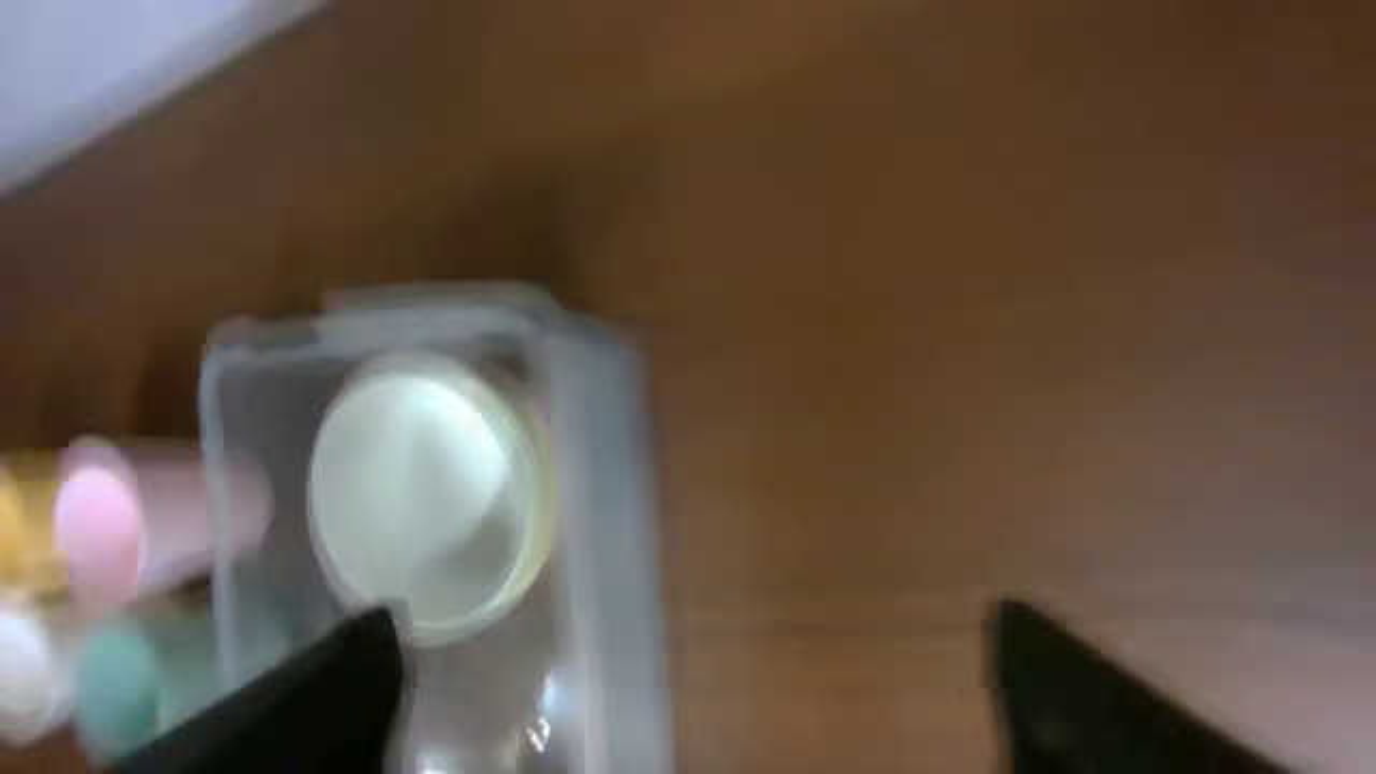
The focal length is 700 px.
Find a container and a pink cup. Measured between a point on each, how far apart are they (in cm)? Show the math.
Container: pixel (538, 689), depth ≈ 37.3 cm
Pink cup: pixel (136, 536), depth ≈ 37.2 cm
Gap across the image ≈ 23.2 cm
Depth gap = 37.3 - 37.2 = 0.1 cm
Distance = sqrt(gap across the image^2 + depth gap^2) = sqrt(23.2^2 + 0.1^2) = 23.2 cm
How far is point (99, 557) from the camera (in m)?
0.386
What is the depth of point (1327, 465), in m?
0.250
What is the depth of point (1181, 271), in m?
0.265
